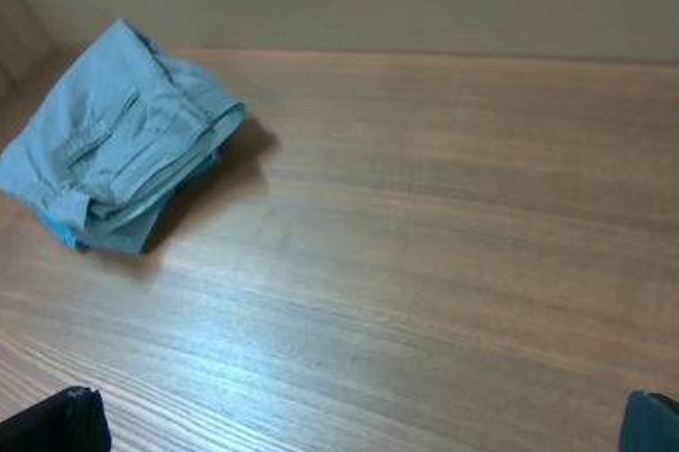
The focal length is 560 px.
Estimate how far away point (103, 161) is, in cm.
65.6
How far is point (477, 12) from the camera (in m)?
0.661
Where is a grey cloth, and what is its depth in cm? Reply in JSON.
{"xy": [135, 116], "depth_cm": 65.9}
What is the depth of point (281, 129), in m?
0.721
